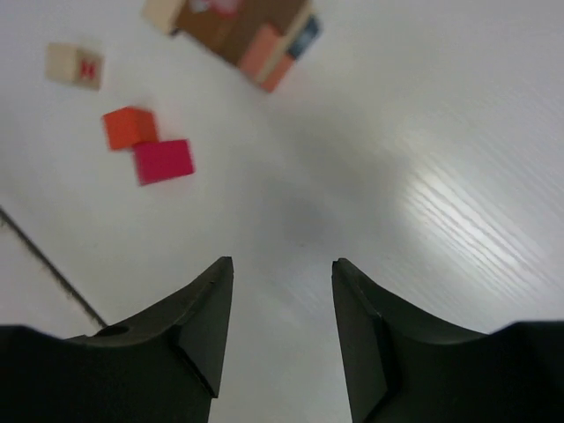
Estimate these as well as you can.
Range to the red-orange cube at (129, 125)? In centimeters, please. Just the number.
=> 27.2
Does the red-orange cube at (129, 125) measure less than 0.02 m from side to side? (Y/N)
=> N.
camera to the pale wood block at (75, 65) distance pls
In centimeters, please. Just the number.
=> 28.1
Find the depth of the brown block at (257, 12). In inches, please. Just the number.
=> 7.1
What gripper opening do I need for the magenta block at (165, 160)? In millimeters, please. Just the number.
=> 30
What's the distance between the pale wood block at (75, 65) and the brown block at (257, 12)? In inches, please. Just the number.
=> 7.4
